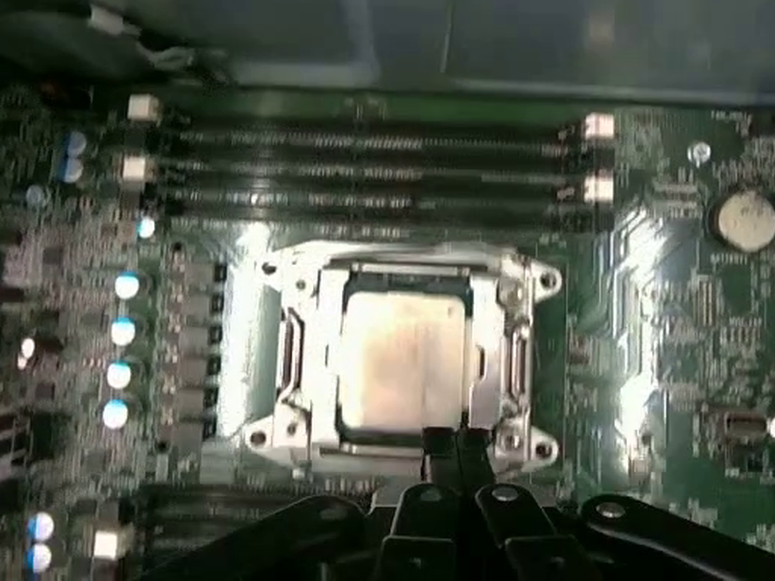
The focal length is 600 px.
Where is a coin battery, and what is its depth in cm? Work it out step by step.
Pixel: (742, 220)
Endpoints: (724, 199), (769, 244)
Apparent size = sqrt((769 - 724)**2 + (244 - 199)**2) = 64 px
True size ~ 2.1 cm
Depth = focal length * true size / apparent size = 600 * 2.1 / 64 = 19.7 cm
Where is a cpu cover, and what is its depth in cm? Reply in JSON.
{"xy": [510, 347], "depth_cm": 19.5}
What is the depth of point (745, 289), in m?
0.204
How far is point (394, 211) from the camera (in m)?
0.205
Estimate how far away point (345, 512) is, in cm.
10.8
